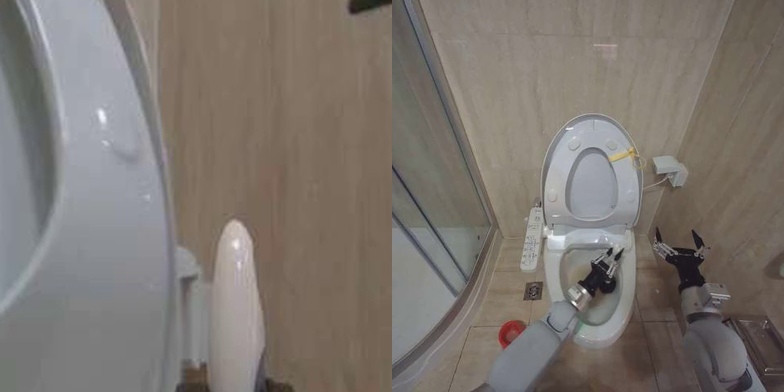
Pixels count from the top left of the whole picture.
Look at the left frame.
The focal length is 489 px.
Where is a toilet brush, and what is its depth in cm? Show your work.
Location: (236, 329)
Edge pixels: (210, 337), (264, 338)
Apparent size = sqrt((264 - 210)^2 + (338 - 337)^2) = 54 px
Actual size: about 2.0 cm
Depth = focal length * actual size / apparent size = 489 * 2.0 / 54 = 18.1 cm
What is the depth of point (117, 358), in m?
0.30
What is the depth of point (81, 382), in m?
0.29
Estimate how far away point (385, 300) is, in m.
0.56
